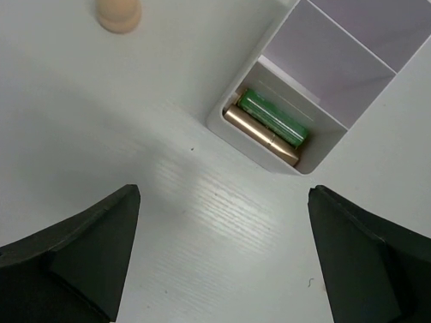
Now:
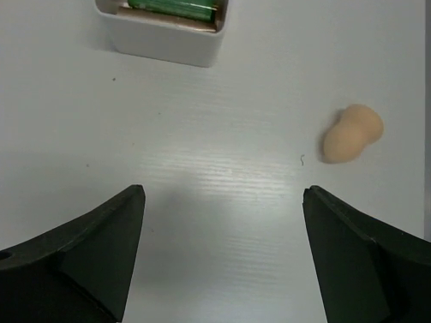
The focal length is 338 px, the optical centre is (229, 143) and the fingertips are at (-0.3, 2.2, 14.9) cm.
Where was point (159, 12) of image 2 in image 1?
[260, 122]
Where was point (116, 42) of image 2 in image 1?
[212, 126]
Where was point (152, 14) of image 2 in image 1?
[254, 122]
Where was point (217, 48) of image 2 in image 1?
[293, 175]
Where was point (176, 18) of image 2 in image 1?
[272, 135]
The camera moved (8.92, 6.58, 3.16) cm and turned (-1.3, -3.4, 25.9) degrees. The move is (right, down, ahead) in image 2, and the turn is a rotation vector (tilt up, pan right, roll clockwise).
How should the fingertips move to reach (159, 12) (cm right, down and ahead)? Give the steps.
Same point in image 1: (260, 122)
Lens distortion: small
Corrected for the turn = (260, 122) rotated by (1.3, 3.4, -25.9) degrees = (266, 98)
Parallax in x = 266 - 159 = 107 px
Pixels from centre = 266 - 229 = 37 px
Depth = (focal length * move right - pixels from centre * move ahead) / parallax = (338 * 8.92 - 37 * 3.16) / 107 = (3014.96 - 116.92) / 107 = 2898.04 / 107 = 27.1 cm
Right of the camera = (x - centre x) * depth / focal length = (159 - 229) * 27.1 / 338 = -5.6 cm
Down from the camera = (y - centre y) * depth / focal length = (12 - 143) * 27.1 / 338 = -10.5 cm
From the fingertips = (right, down, depth) - fingertips = (-5.6, -10.5, 27.1) - (-0.3, 2.2, 14.9) = (-5.3, -12.7, 12.2) cm
Would the fingertips close on that exact spot? no
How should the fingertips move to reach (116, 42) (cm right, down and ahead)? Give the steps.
Same point in image 1: (212, 126)
Lens distortion: small
Corrected for the turn = (212, 126) rotated by (1.3, 3.4, -25.9) degrees = (224, 123)
Parallax in x = 224 - 116 = 108 px
Pixels from centre = 224 - 229 = -5 px
Depth = (focal length * move right - pixels from centre * move ahead) / parallax = (338 * 8.92 - (-5) * 3.16) / 108 = (3014.96 - (-15.8)) / 108 = 3030.76 / 108 = 28.1 cm
Right of the camera = (x - centre x) * depth / focal length = (116 - 229) * 28.1 / 338 = -9.4 cm
Down from the camera = (y - centre y) * depth / focal length = (42 - 143) * 28.1 / 338 = -8.4 cm
From the fingertips = (right, down, depth) - fingertips = (-9.4, -8.4, 28.1) - (-0.3, 2.2, 14.9) = (-9.1, -10.6, 13.2) cm
Would the fingertips close on that exact spot? no
